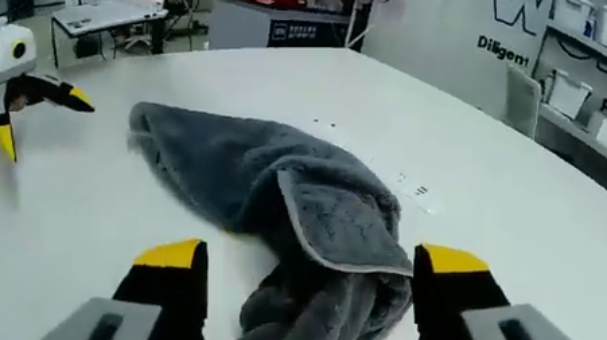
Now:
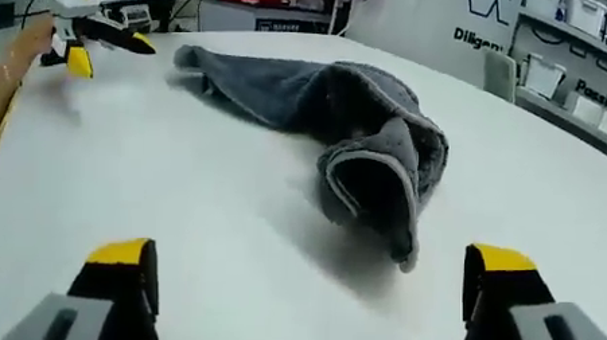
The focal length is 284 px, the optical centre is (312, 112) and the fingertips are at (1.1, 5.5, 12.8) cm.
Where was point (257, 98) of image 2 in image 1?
[205, 184]
